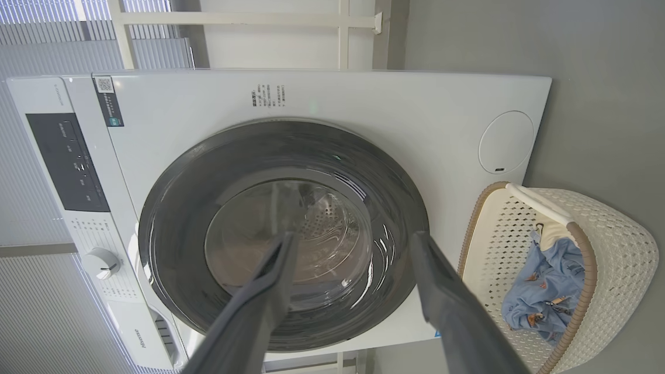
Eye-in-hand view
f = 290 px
Question: distance from camera to the spot at (350,17) (centimeters)? Round it.
Answer: 109

Question: At what distance from the camera does the spot at (432,138) appear (centimeters)? Round it.
Answer: 45

Question: Quick one: depth of the spot at (393,210) (centimeters)? Round it.
Answer: 46

Question: Which is closer to the camera if you compare the spot at (462,238) and the spot at (106,339)?
Answer: spot at (462,238)

Question: Give me the range from the camera to the spot at (637,90). Give it in centimeters. Round it.
Answer: 33

Question: Range to the spot at (278,159) (centimeters)? Round it.
Answer: 41

